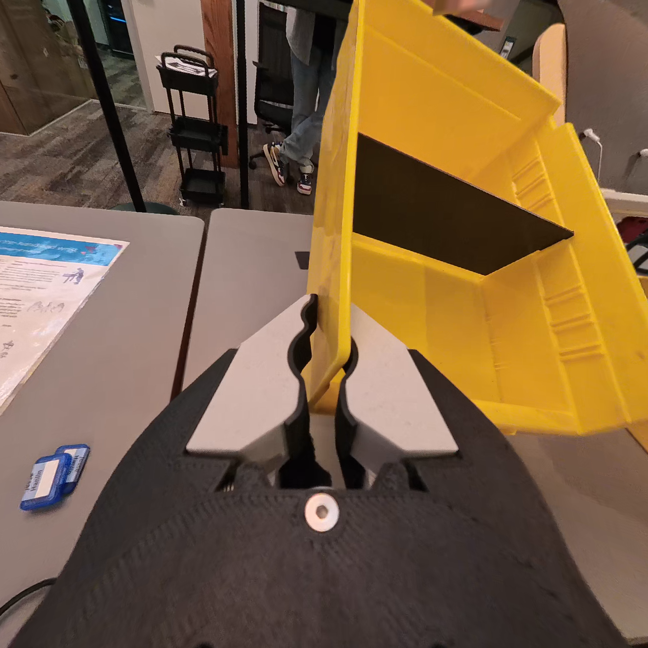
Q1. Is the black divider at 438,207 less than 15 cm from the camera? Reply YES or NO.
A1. NO

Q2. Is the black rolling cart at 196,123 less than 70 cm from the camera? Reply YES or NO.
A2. NO

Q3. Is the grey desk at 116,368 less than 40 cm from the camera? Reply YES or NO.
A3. YES

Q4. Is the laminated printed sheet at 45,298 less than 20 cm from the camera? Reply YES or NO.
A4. NO

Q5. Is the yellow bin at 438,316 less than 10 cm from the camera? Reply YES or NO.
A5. NO

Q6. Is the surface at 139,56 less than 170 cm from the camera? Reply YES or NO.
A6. NO

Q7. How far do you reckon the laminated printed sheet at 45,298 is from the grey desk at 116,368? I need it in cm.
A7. The laminated printed sheet at 45,298 and the grey desk at 116,368 sit about 14.7 cm from each other.

